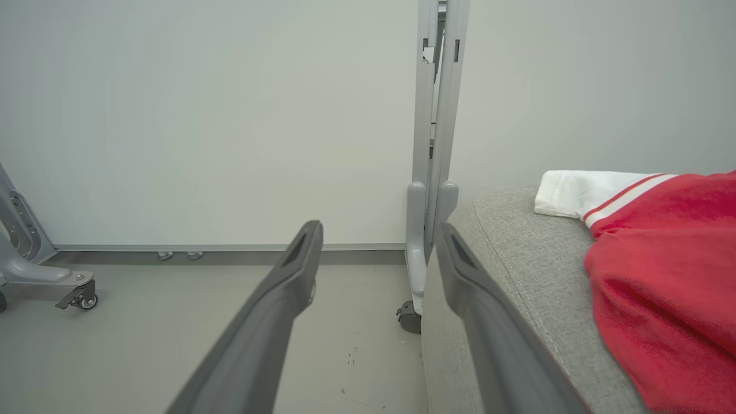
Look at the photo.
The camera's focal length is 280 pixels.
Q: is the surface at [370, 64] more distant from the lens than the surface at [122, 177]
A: no
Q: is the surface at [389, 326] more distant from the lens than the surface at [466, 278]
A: yes
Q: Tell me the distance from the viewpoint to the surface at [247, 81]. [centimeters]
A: about 52.0 centimetres
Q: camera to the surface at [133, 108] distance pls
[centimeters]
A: about 54.5 centimetres
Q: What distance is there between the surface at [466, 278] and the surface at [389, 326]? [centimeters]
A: about 51.9 centimetres
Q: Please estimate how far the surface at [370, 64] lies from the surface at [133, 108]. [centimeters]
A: about 47.7 centimetres
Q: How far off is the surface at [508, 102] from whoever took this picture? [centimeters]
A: about 52.1 centimetres
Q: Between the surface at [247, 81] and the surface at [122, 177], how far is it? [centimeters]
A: about 37.6 centimetres
